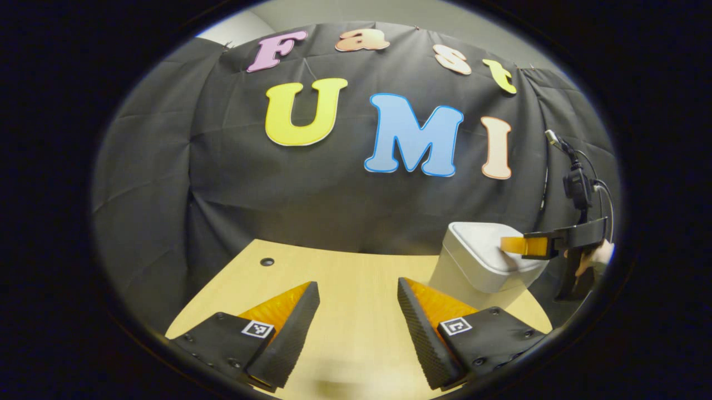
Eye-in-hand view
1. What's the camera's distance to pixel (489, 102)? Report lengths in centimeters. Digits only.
50.5
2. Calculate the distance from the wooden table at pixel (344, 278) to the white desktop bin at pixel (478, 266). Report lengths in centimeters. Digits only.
47.9
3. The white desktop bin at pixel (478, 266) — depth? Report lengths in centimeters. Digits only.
22.4
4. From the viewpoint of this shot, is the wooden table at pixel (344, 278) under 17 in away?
no
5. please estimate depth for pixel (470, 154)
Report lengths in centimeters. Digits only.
56.4
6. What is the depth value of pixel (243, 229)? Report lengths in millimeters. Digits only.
697
